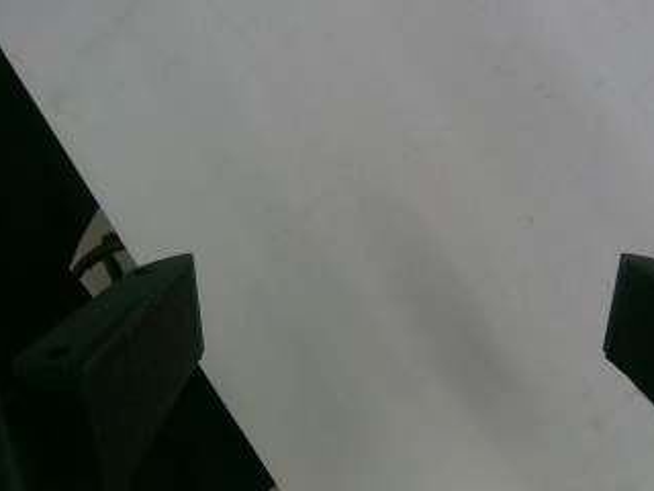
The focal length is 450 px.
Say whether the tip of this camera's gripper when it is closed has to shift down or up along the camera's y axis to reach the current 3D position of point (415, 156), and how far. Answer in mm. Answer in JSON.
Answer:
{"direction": "up", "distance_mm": 46}

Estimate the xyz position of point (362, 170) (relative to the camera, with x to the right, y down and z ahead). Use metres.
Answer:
(0.017, -0.034, 0.201)

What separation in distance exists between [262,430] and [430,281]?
0.10 meters

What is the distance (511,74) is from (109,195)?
0.20m

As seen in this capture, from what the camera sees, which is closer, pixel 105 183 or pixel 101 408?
pixel 101 408

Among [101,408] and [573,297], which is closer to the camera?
[101,408]

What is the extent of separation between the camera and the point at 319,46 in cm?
20.5

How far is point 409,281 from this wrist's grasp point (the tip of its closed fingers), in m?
0.09

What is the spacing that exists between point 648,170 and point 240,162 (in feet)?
0.59

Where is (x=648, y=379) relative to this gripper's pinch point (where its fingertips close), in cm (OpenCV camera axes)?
(4.1, 1.8, -3.5)

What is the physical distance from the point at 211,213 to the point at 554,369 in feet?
0.56

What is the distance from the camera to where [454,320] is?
0.19 metres

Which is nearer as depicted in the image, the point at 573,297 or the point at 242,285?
the point at 573,297

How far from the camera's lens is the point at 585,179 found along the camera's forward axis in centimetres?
18.1

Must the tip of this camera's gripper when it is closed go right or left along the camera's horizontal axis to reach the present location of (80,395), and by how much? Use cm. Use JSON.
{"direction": "left", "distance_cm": 5.0}

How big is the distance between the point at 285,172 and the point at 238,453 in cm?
22.1

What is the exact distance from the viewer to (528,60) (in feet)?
0.61

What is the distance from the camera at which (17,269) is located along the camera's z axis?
396 millimetres

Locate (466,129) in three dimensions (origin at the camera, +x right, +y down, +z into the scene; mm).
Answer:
(62, -51, 191)

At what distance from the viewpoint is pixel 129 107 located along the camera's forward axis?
0.737 feet

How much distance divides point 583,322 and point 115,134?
235 millimetres

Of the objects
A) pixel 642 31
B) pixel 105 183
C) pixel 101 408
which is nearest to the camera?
pixel 101 408

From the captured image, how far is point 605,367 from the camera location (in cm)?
18.0

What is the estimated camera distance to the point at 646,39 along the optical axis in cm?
17.6

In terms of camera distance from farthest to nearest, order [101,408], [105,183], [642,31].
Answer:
[105,183], [642,31], [101,408]

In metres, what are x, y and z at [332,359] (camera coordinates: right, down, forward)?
(0.003, 0.052, 0.203)

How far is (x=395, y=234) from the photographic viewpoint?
0.649ft
